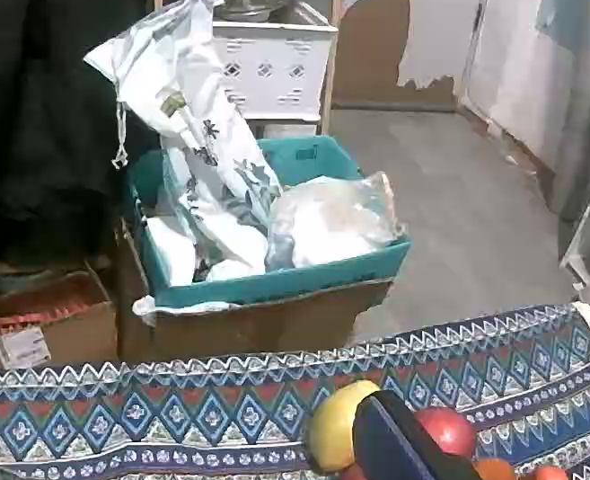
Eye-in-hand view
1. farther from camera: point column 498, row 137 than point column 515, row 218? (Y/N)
Y
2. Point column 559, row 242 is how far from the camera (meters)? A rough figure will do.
1.5 m
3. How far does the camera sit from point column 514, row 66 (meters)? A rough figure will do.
1.8 m
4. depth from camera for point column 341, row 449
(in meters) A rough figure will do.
0.4 m
